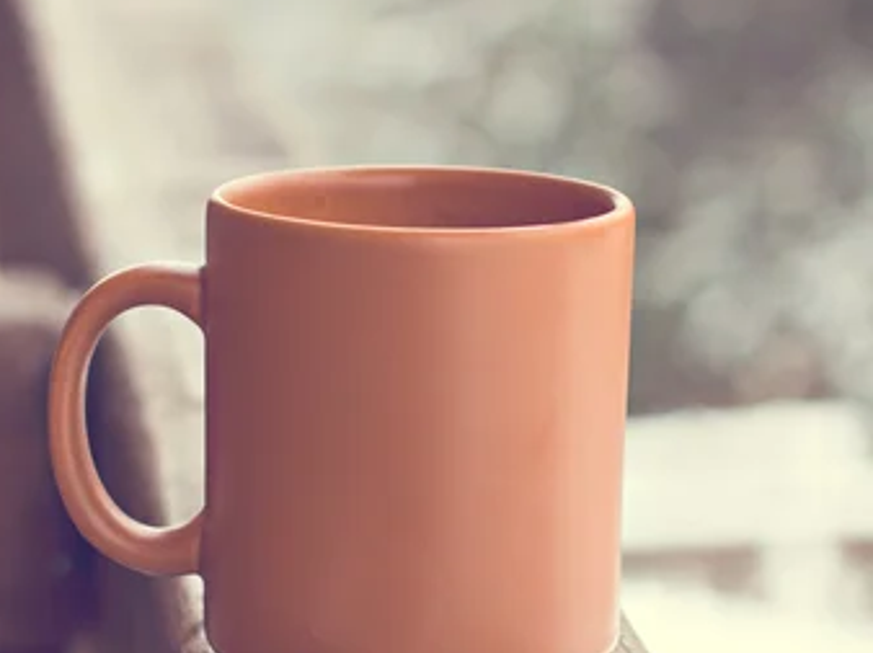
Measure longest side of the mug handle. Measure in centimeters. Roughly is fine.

6 centimeters

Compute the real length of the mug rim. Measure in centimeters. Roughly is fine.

8 centimeters

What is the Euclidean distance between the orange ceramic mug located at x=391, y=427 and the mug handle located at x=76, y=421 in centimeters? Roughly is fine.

8 centimeters

